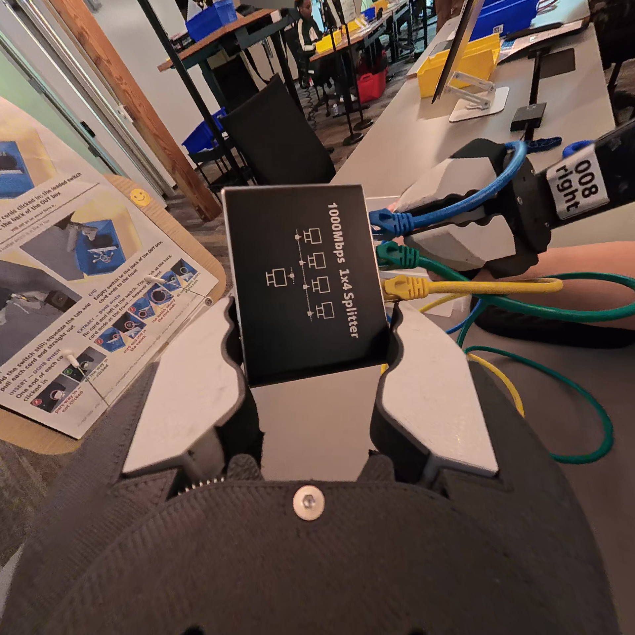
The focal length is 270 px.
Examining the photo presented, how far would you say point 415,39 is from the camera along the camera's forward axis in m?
4.849

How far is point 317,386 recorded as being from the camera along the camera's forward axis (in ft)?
1.426

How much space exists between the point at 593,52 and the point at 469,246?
1.483m

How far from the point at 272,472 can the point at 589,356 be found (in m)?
0.439

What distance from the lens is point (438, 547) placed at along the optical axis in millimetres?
44

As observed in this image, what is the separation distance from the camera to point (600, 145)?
167 millimetres

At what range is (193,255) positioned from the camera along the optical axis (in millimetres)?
446

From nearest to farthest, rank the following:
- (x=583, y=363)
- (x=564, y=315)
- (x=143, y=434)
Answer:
(x=143, y=434) → (x=564, y=315) → (x=583, y=363)

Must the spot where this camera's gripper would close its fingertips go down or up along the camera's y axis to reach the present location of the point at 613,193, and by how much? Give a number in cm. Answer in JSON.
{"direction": "up", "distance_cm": 6.9}

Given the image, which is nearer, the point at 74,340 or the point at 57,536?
the point at 57,536

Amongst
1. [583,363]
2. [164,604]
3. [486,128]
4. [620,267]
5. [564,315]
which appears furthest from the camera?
[486,128]

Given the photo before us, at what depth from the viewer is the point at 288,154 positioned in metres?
1.038

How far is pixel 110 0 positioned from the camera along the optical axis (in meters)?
3.461

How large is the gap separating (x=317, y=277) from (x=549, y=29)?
182.9 cm

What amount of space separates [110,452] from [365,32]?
4549mm

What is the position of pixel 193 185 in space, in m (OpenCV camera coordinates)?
(-1.286, -1.375, 2.766)

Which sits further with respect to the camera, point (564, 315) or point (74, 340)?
point (74, 340)

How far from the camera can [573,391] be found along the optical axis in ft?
1.037

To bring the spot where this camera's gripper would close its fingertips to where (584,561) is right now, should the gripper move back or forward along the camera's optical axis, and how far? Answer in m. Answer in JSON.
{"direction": "back", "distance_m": 0.098}

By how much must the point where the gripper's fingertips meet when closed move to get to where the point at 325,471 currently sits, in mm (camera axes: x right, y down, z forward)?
(12, 211, 205)

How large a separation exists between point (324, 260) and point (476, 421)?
78 millimetres

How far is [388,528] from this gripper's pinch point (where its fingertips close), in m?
0.109

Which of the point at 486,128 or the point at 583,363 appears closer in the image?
the point at 583,363

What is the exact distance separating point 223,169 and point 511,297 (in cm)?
377.4

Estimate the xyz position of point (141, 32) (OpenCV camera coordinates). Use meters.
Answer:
(-2.492, -4.044, 3.777)

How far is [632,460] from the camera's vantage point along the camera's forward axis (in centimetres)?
26.4

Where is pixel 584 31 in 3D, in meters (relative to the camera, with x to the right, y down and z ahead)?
(1.060, -1.135, 1.059)
